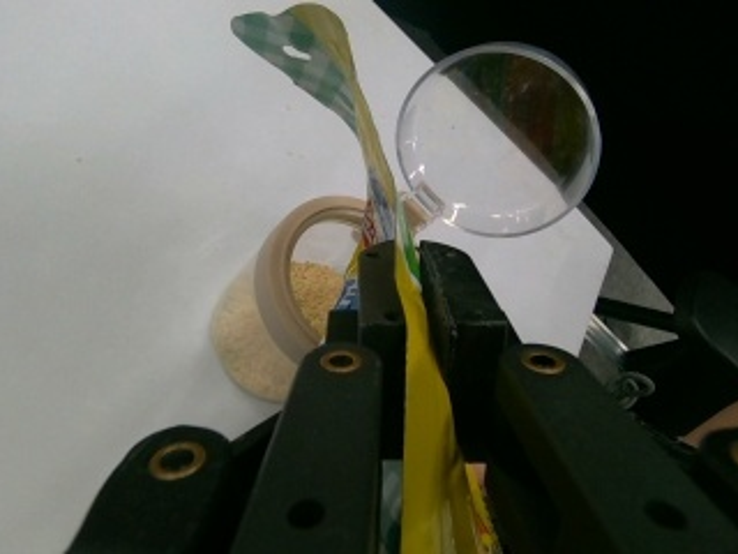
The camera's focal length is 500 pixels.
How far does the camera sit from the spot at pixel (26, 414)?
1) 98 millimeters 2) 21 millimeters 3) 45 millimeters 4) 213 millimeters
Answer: 4
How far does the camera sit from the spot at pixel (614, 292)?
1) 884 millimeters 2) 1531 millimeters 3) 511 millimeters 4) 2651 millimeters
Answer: 2
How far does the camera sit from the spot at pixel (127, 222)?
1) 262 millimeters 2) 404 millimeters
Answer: 1
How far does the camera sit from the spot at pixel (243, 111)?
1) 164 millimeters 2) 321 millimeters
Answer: 2
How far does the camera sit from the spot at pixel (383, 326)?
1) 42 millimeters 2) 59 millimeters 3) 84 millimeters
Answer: 3
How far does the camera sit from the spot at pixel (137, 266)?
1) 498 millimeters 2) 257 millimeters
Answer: 2
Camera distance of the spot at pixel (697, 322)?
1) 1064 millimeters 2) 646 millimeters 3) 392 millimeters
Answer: 3
